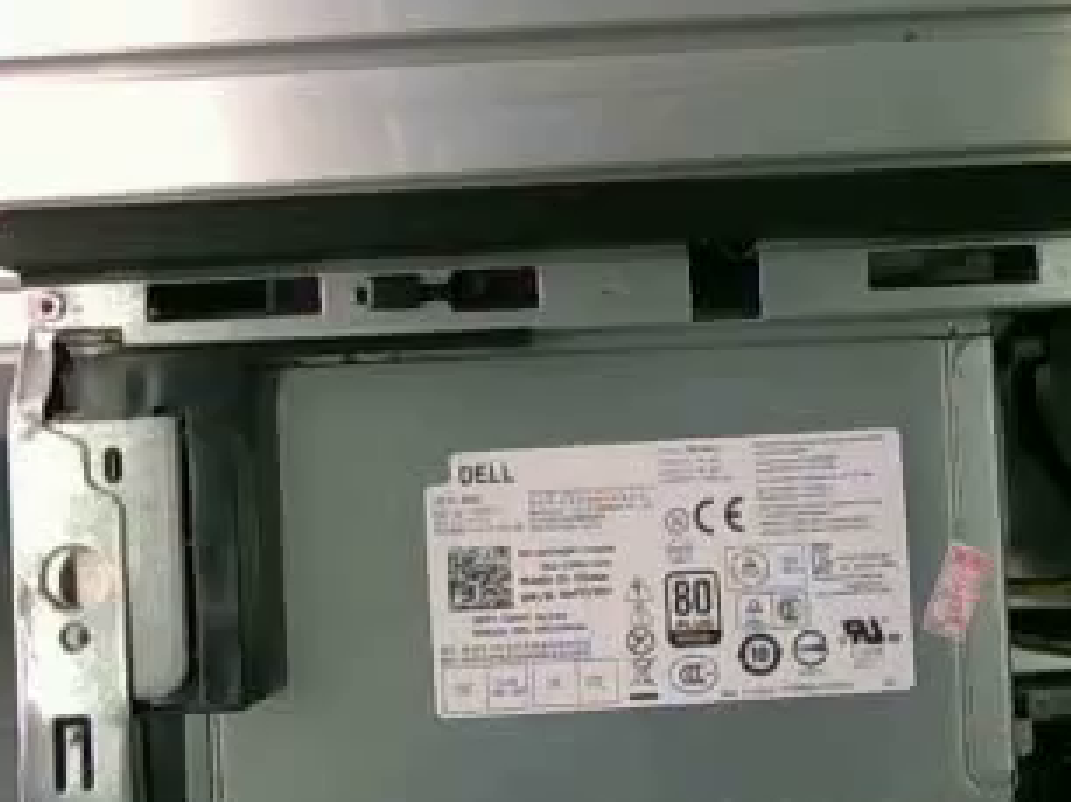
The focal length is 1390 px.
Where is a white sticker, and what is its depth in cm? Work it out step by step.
Position in the image: (712, 569)
Endpoints: (432, 586), (908, 560)
Size in pixels = √((908 − 432)² + (586 − 560)²) = 477 px
Real size ≈ 7.6 cm
Distance = focal length × real size / size in pixels = 1390 × 7.6 / 477 = 22.1 cm
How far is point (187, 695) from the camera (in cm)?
21.1
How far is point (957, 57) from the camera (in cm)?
38.5
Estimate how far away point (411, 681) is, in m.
0.221
